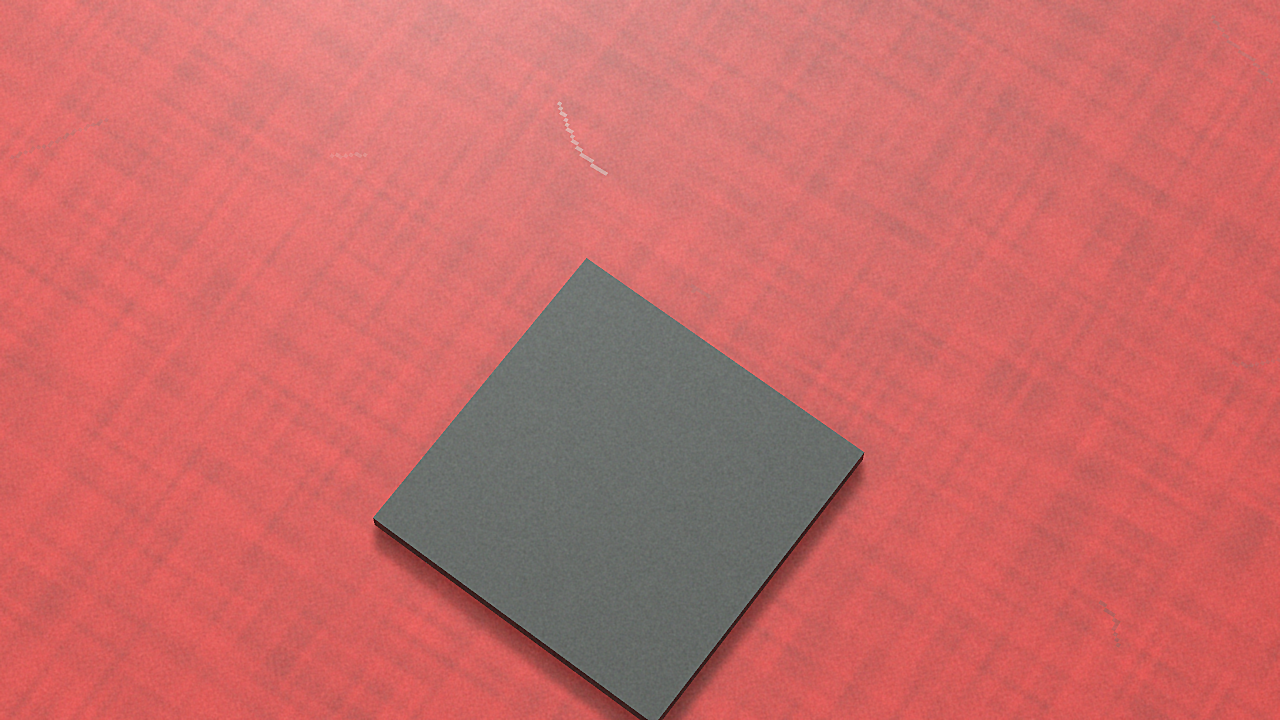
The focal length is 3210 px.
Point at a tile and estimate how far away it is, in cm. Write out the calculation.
Pixel: (619, 491)
Endpoints: (482, 385), (759, 593)
Size in pixels = √((759 - 482)² + (593 - 385)²) = 346 px
True size ≈ 5.7 cm
Distance from the camera = focal length × true size / size in pixels = 3210 × 5.7 / 346 = 52.9 cm
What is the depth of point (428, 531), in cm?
51.8
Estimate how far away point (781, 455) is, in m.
0.52
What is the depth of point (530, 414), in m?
0.53
